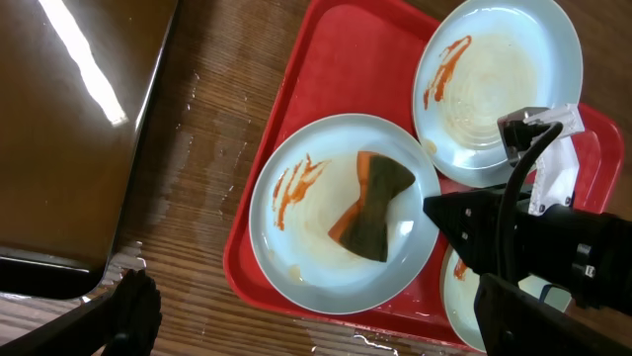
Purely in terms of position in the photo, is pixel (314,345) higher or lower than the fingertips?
lower
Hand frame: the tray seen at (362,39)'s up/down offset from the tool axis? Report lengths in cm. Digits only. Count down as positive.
-5.8
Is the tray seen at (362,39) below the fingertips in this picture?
no
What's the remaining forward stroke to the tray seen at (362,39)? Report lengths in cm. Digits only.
24.7
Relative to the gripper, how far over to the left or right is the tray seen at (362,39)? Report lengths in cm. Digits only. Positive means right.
4.2
